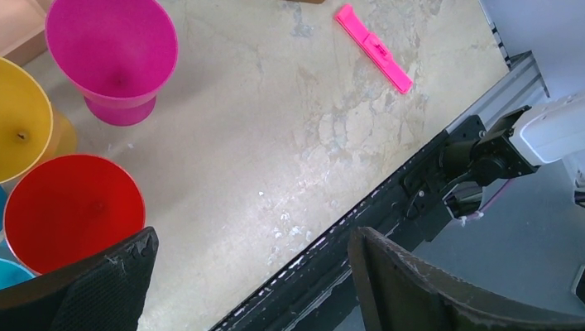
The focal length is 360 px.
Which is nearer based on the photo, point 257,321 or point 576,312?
point 257,321

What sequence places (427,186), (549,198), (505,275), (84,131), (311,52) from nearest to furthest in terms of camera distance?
(84,131) → (311,52) → (427,186) → (505,275) → (549,198)

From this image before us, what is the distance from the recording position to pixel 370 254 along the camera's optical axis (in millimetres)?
136

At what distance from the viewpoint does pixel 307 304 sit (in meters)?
0.469

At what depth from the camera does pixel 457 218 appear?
0.587 m

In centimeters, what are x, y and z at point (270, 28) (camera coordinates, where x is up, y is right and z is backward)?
(18.0, -2.9, -47.0)

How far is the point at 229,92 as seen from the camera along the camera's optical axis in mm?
443

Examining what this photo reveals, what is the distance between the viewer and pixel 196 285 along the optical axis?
41.6 centimetres

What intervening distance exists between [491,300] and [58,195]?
29.0 cm

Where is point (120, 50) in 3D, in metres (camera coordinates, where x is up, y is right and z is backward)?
(0.103, -0.155, -0.315)

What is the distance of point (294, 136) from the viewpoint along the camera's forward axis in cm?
47.8

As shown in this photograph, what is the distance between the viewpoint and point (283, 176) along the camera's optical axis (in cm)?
46.9

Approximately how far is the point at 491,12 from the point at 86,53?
706 millimetres

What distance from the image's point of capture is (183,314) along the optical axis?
0.407 m

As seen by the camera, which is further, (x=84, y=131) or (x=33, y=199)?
(x=84, y=131)

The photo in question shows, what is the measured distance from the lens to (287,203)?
470mm

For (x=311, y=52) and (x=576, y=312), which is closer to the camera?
(x=311, y=52)

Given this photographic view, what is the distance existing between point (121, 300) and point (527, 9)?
0.778 m

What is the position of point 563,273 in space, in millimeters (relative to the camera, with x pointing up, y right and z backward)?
(-210, 526, -698)

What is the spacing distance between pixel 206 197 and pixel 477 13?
0.571 metres

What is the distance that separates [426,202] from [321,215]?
0.180m

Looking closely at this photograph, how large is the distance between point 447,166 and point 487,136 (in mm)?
88

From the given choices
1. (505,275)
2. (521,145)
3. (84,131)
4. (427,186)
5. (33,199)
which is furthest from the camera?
(505,275)
